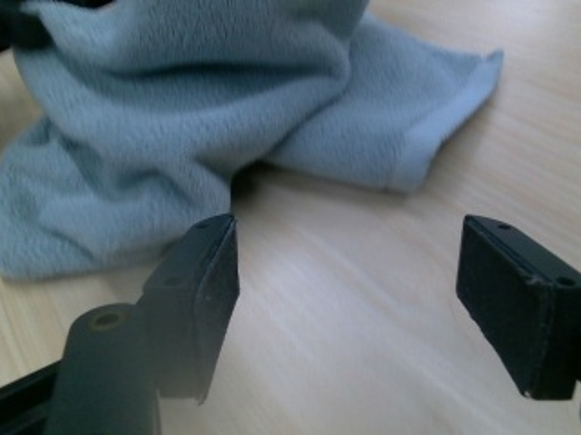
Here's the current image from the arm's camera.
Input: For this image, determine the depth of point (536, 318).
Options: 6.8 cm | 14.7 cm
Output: 6.8 cm
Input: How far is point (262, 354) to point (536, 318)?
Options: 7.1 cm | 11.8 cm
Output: 11.8 cm
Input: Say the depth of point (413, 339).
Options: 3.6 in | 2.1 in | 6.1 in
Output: 6.1 in
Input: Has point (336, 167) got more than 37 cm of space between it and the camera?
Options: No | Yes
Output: No
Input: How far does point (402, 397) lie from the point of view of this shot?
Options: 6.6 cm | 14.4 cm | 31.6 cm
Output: 14.4 cm
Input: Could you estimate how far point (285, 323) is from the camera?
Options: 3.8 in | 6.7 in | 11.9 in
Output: 6.7 in
